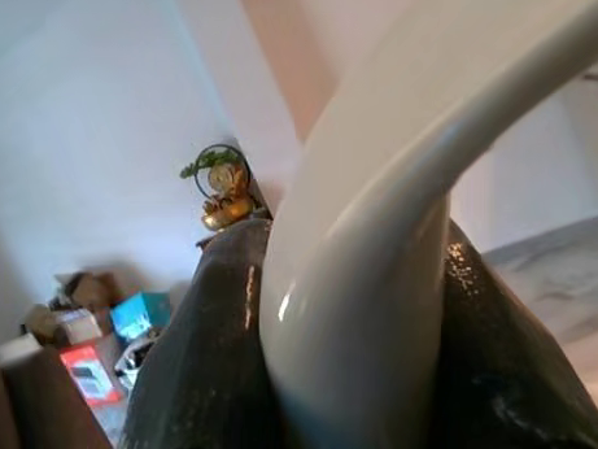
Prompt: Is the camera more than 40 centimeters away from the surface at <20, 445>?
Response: yes

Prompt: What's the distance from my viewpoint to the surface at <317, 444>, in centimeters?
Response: 6.1 centimeters

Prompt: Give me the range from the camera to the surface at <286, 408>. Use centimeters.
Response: 6.1 centimeters

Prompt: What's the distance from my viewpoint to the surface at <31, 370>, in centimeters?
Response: 88.6 centimeters

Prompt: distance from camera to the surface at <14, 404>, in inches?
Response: 33.0 inches

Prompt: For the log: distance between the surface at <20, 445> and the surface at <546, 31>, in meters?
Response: 0.958 meters

